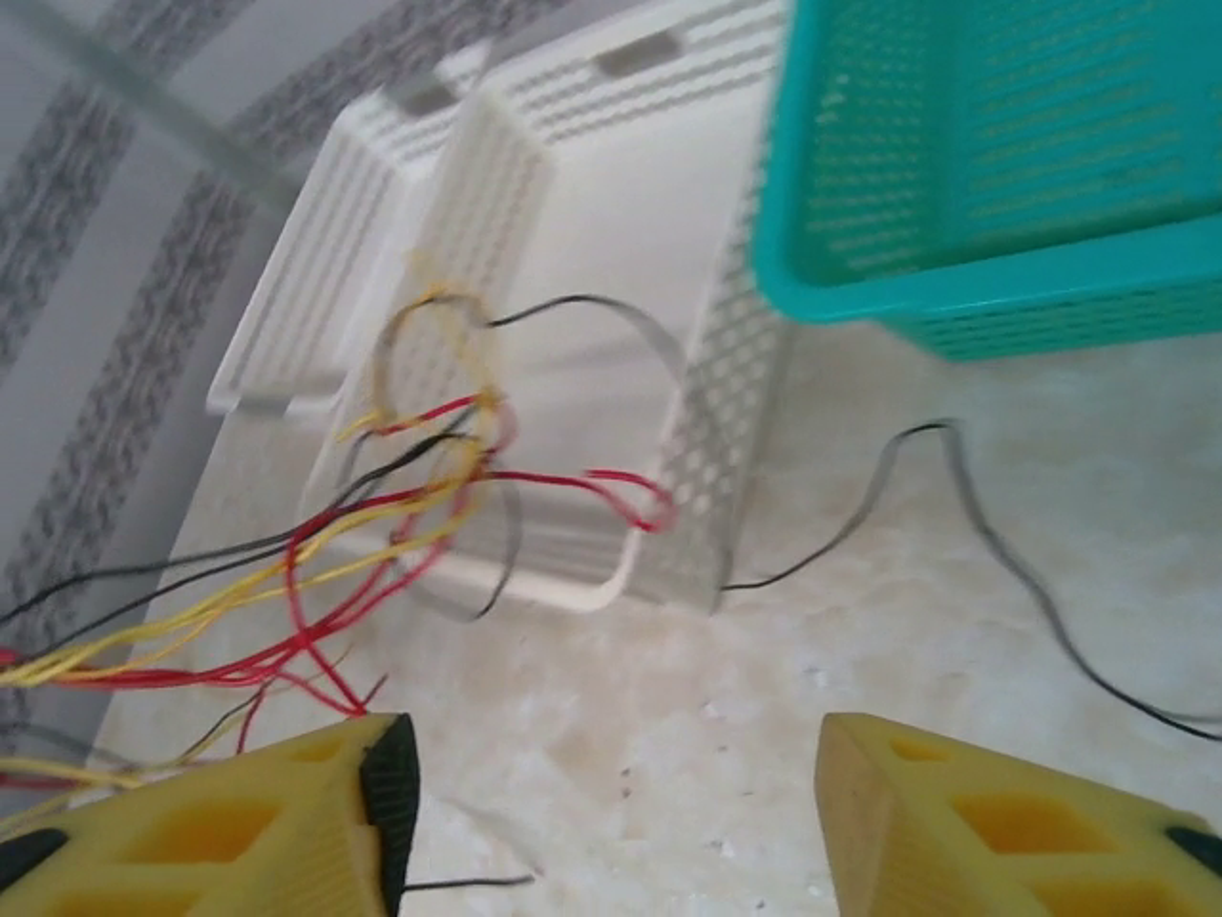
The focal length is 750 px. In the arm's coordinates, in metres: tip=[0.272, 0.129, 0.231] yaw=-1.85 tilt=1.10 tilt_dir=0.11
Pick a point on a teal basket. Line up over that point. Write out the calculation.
Teal basket: pixel (995, 176)
Spot straight below the gripper: (1007, 837)
Offset right in the picture ≈ 0.063 m
Offset up in the picture ≈ 0.269 m
Picture right, in the arm's axes = (cos(yaw), sin(yaw)) = (cos(-1.85), sin(-1.85)) = (-0.276, -0.961)
Picture up, in the arm's axes = (-sin(yaw), cos(yaw)) = (0.961, -0.276)
Move = offset right × picture right + offset up × picture up = 0.063 × (-0.276, -0.961) + 0.269 × (0.961, -0.276) = (0.241, -0.135) m
Goal = tip + move = (0.272, 0.129) + (0.241, -0.135) = (0.513, -0.006) m
Distance to move = √(0.241² + (-0.135)²) = 0.276 m
Already lined up (within 0.02 m)? 0.276 ≥ 0.02, so no
